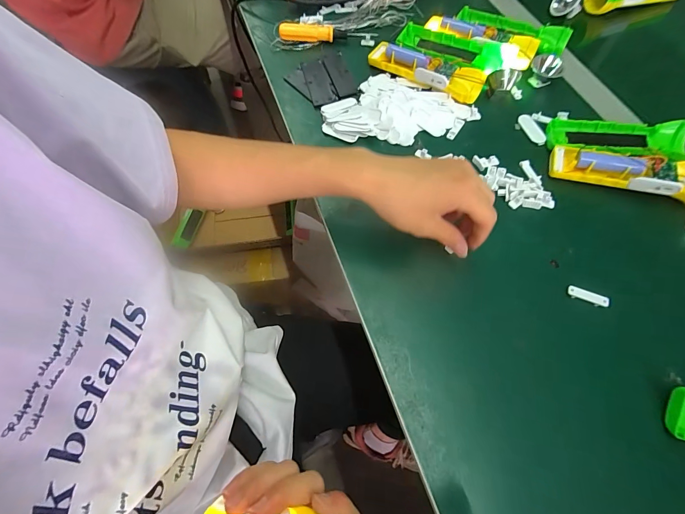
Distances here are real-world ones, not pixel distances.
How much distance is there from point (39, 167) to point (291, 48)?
1.497ft

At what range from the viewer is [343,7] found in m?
0.556

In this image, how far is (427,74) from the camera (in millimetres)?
441

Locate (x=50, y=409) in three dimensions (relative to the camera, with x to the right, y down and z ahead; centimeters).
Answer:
(-16.0, 8.4, 17.9)

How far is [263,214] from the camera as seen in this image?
3.156ft

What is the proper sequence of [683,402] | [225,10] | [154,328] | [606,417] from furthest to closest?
[225,10]
[606,417]
[683,402]
[154,328]

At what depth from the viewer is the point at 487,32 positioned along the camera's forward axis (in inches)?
18.66

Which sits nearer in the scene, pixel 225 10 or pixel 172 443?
pixel 172 443

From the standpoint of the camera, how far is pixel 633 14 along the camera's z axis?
0.572m

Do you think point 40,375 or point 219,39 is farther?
point 219,39

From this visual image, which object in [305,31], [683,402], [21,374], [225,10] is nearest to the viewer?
[21,374]

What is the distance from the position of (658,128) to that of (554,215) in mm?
184

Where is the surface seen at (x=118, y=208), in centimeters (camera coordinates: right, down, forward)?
(-14.1, -3.0, 20.5)

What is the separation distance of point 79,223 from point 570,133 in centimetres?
52.4

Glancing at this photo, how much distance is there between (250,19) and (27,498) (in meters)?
0.651

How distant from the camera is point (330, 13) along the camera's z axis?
1.809 ft

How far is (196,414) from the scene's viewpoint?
276 millimetres

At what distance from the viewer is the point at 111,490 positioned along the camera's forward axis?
21.8cm

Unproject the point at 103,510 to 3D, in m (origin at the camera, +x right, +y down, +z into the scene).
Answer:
(-0.154, 0.163, 0.211)

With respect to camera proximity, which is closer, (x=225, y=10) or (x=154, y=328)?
(x=154, y=328)

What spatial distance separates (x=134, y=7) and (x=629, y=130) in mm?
1034

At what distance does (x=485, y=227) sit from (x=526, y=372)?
177 millimetres

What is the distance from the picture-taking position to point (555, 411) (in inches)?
13.08
